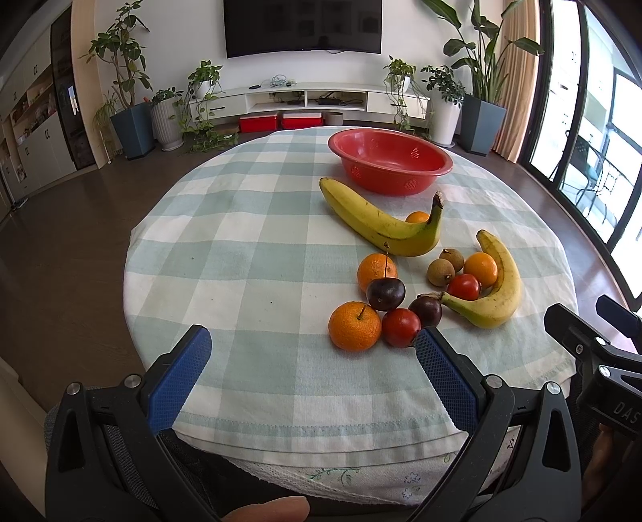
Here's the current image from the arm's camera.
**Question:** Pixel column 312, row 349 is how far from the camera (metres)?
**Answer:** ~0.191 metres.

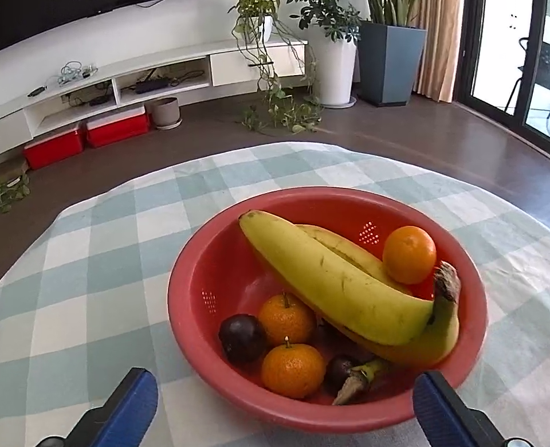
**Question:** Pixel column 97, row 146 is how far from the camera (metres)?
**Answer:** ~1.878 metres.

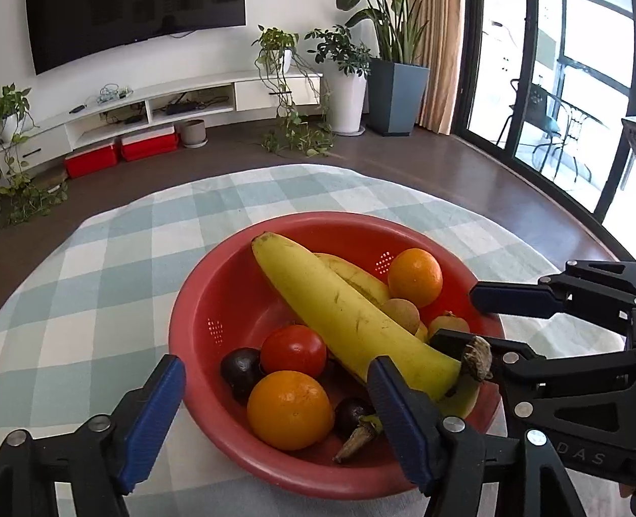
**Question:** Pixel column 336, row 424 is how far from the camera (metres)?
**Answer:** ~0.158 metres.

